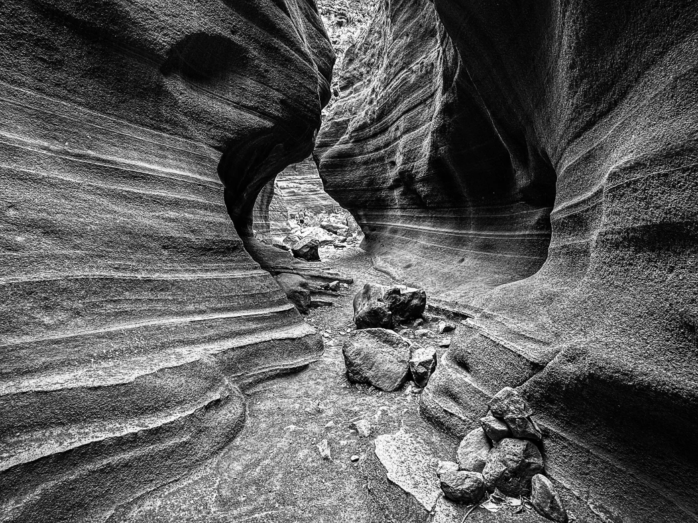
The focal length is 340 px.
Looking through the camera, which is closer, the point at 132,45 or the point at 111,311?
the point at 111,311

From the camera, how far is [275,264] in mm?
7669

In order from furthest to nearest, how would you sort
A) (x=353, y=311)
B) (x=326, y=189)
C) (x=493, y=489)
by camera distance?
(x=326, y=189) → (x=353, y=311) → (x=493, y=489)

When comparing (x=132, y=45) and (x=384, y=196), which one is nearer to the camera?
(x=132, y=45)

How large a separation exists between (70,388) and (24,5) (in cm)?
319

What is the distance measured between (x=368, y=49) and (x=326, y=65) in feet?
18.6

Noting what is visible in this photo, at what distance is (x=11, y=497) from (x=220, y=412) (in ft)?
4.09

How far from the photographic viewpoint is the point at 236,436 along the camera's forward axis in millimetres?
2680

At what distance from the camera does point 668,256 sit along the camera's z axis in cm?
213

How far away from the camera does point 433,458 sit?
2.49 m

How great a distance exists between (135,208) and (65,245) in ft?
2.39

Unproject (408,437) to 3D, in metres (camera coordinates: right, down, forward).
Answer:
(0.41, 1.29, 2.69)

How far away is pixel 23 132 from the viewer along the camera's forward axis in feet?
7.96

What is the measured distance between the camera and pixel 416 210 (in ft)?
34.2

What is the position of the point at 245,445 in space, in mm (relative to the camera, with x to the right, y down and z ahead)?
(-805, 1374, 2598)

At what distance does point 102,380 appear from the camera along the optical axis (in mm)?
2261

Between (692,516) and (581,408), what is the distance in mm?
551

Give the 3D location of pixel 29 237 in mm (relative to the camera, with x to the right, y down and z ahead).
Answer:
(-2415, -183, 2303)

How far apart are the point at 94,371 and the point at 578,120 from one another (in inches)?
175

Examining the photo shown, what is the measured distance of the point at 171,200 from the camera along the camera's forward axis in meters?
3.44

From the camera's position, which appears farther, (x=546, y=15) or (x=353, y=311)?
(x=353, y=311)

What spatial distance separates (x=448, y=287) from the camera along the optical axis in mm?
7323

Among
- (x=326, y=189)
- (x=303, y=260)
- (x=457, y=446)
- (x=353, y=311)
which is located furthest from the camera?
(x=326, y=189)
